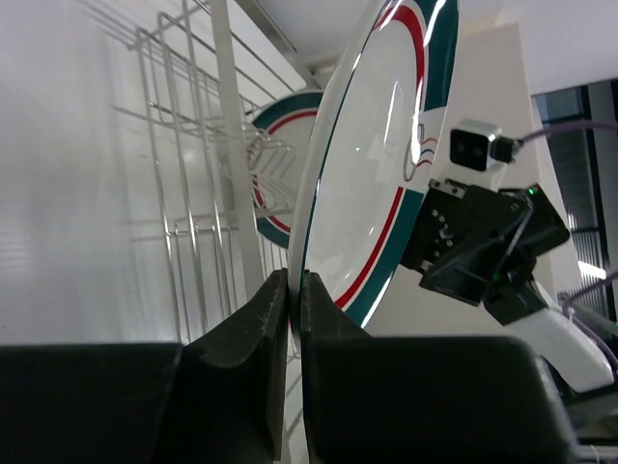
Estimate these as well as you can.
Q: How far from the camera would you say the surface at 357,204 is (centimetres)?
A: 22.1
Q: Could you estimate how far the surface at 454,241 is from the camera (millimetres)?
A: 348
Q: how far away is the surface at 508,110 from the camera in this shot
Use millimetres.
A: 993
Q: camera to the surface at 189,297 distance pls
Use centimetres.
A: 36.7
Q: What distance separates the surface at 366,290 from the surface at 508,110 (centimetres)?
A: 96.1
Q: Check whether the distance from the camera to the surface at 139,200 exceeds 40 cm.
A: no
